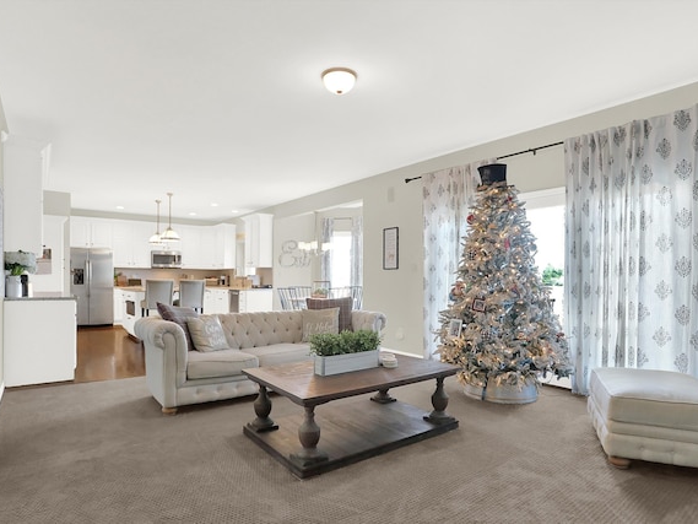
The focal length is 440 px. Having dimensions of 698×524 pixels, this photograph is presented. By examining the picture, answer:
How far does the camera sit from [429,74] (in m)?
3.43

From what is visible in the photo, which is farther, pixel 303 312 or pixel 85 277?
pixel 85 277

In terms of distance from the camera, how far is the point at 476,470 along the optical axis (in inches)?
103

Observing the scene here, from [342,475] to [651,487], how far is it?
5.55 ft

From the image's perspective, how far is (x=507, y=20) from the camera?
272 cm

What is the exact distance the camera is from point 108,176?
22.0 feet

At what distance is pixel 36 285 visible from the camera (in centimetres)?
715

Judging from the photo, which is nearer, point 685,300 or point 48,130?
point 685,300

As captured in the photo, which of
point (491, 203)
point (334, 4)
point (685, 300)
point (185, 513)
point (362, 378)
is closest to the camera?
point (185, 513)

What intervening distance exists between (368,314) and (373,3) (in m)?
3.26

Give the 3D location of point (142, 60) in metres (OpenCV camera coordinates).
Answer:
(-1.50, -1.46, 3.15)

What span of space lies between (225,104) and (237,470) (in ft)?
10.0

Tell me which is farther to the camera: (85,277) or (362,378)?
(85,277)

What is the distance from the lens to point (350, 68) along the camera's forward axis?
10.9 ft

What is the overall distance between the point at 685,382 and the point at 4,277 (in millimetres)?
5650

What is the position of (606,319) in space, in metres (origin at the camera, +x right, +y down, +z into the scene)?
(2.33, 0.52, 4.02)

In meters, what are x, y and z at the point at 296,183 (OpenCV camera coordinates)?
(-0.90, -1.33, 7.42)

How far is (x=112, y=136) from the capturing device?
4835mm

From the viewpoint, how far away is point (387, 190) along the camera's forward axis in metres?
6.55

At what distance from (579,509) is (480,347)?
1.88 metres

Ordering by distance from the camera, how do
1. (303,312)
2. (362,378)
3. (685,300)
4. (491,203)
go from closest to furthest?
(362,378) → (685,300) → (491,203) → (303,312)

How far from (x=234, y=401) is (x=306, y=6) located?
10.4 feet

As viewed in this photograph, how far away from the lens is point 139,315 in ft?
25.8
